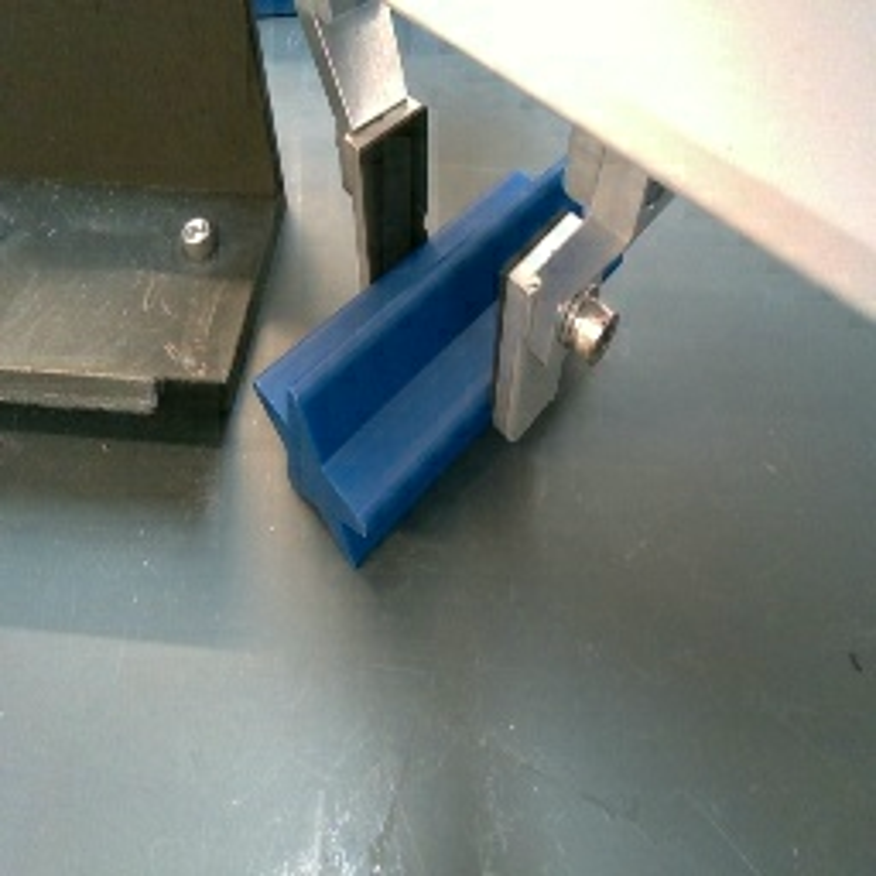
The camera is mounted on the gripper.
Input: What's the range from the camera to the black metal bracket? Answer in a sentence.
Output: The distance from the camera to the black metal bracket is 7.8 inches.
